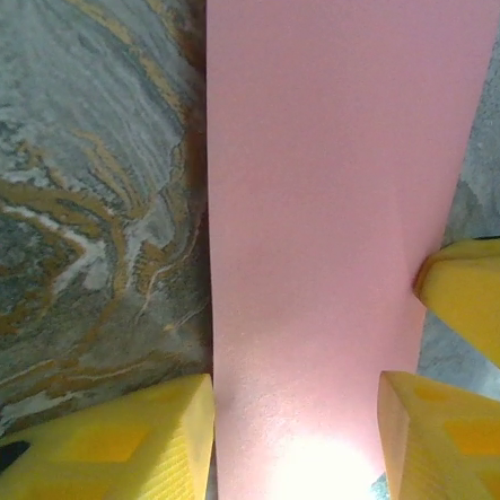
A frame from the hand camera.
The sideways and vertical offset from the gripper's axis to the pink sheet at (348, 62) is 11 mm right and 64 mm up.
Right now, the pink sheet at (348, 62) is 70 mm from the gripper tips.
